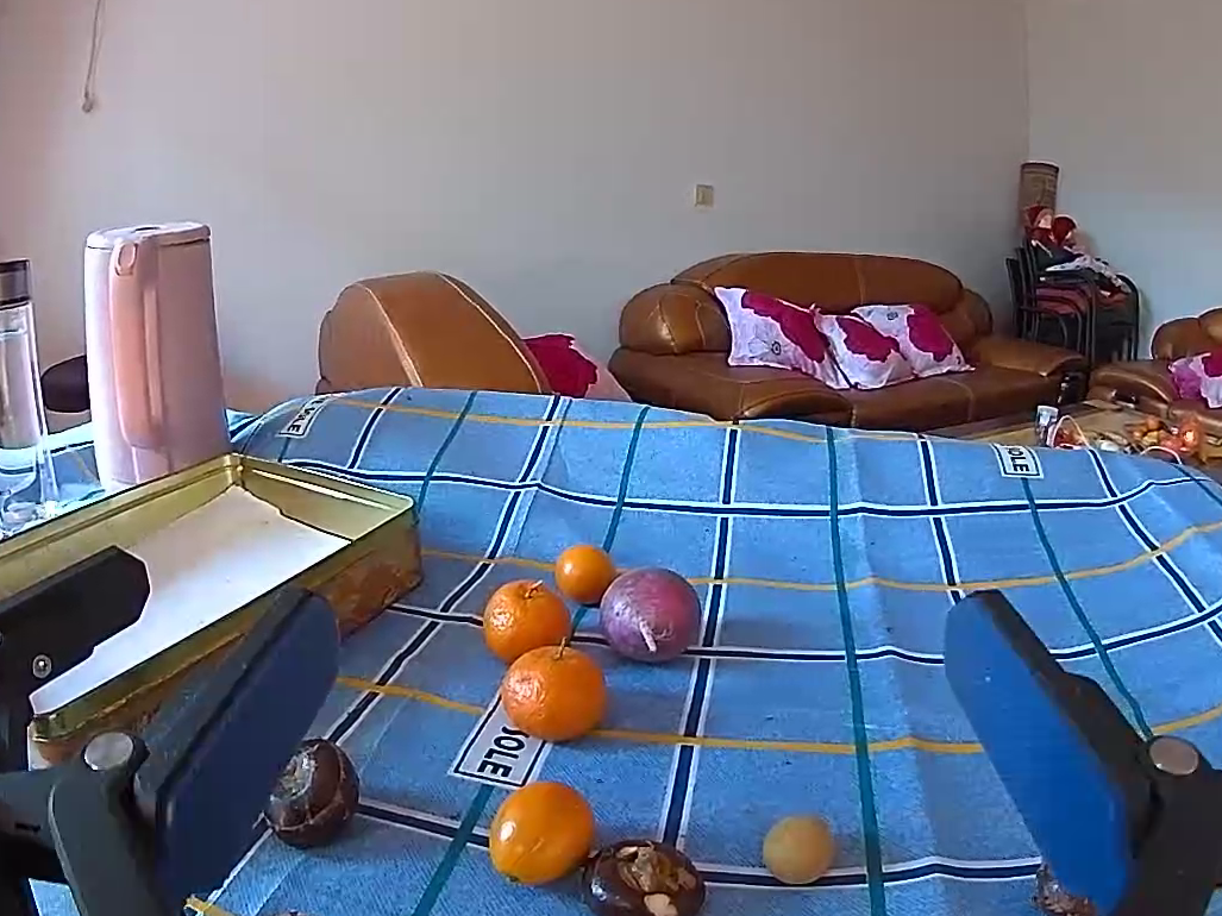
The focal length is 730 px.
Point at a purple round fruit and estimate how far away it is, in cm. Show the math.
Pixel: (646, 614)
Edge pixels: (600, 615), (700, 615)
Size in pixels = 700 - 600 = 100 px
Actual size ≈ 5.1 cm
Depth = focal length × actual size / size in pixels = 730 × 5.1 / 100 = 37.2 cm
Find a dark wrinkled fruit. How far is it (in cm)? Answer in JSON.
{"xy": [317, 791], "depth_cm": 22.0}
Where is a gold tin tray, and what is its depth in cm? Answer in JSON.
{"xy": [376, 565], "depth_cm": 39.3}
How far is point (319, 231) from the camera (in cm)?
241.8
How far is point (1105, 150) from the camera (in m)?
3.611
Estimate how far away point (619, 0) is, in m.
2.743
